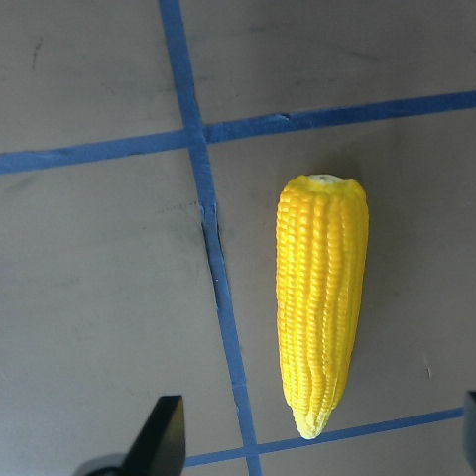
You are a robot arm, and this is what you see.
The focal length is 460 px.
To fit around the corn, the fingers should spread 0.047 metres.
